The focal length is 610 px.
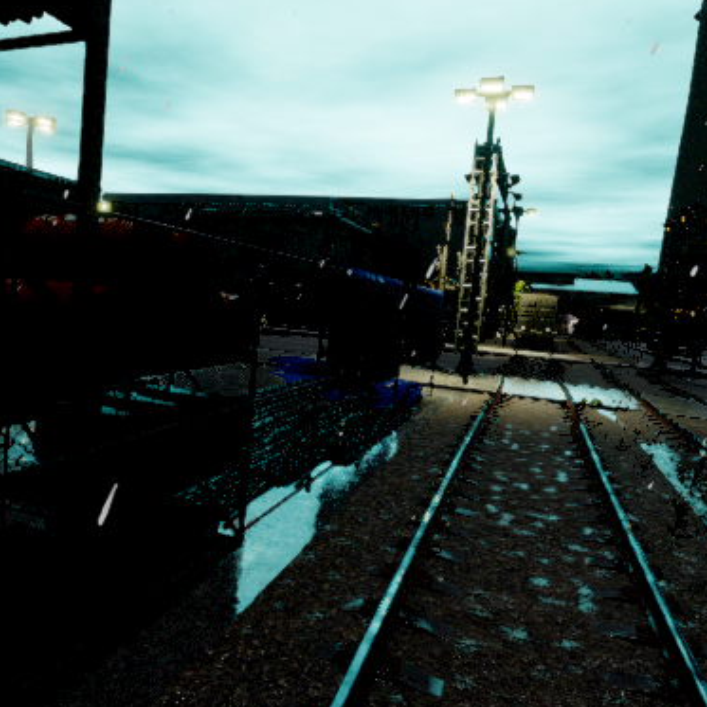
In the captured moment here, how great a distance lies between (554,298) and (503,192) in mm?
20430

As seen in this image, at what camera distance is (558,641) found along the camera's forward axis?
16.9ft

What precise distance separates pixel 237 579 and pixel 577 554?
3.75m

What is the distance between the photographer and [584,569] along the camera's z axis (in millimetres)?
6665

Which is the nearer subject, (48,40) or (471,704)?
(48,40)

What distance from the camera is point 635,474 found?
442 inches

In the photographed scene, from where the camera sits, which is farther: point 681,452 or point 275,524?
point 681,452

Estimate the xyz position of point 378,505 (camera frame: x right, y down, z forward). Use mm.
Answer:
(274, 1963, 8024)

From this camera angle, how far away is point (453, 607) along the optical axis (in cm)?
544

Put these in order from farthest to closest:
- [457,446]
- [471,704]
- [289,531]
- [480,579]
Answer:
[457,446]
[289,531]
[480,579]
[471,704]

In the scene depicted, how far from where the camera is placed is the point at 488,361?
3669cm

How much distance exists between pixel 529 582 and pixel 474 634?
1323 mm

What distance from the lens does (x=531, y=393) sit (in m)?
21.1

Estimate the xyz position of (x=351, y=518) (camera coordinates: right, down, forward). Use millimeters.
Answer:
(-63, 2007, 7499)

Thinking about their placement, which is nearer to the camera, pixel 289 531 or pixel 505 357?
pixel 289 531

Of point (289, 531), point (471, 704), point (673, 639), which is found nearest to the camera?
point (471, 704)

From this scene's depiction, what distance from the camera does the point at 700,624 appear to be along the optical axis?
5.74 m

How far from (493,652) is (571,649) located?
2.20ft

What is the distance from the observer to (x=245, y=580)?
570 centimetres

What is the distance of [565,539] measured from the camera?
751cm

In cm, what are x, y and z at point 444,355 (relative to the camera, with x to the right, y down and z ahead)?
(530, 11, 3806)

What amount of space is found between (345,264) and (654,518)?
49.0 metres

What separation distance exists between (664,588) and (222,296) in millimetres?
5139
